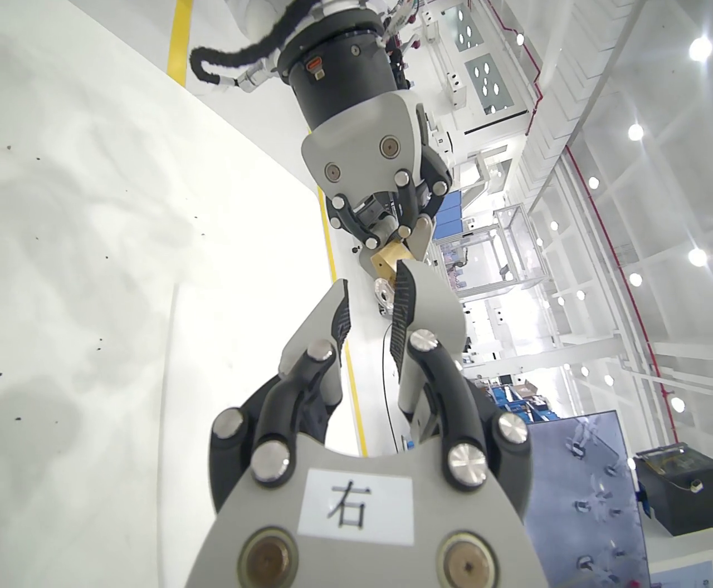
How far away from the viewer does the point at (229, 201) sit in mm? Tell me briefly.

402 mm.

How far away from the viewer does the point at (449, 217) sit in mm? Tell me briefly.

4446 mm.

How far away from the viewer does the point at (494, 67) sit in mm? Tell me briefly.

5622 mm.

